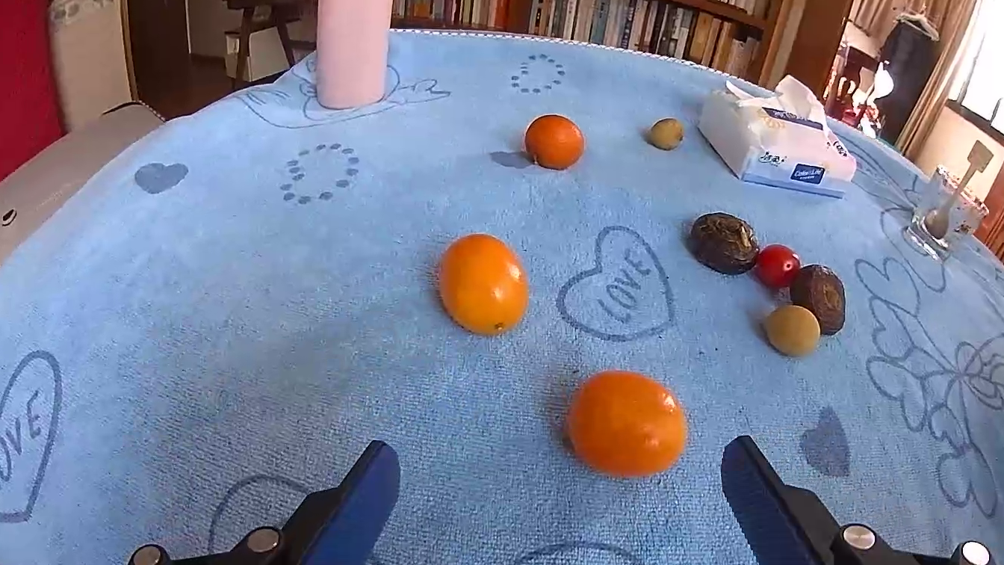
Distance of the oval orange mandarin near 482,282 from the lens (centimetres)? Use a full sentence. The oval orange mandarin near 482,282 has a depth from the camera of 18 cm.
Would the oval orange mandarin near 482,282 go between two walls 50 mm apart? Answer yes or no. yes
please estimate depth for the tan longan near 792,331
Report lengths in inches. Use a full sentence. The camera is separated from the tan longan near 792,331 by 8 in.
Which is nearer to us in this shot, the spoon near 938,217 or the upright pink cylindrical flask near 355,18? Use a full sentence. Between the spoon near 938,217 and the upright pink cylindrical flask near 355,18, the one that comes first in depth is the upright pink cylindrical flask.
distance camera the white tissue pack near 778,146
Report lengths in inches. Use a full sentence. The camera sees the white tissue pack near 778,146 at a depth of 12 in.
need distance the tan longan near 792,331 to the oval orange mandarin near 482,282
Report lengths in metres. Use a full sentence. The Euclidean distance from the tan longan near 792,331 to the oval orange mandarin near 482,282 measures 0.15 m.
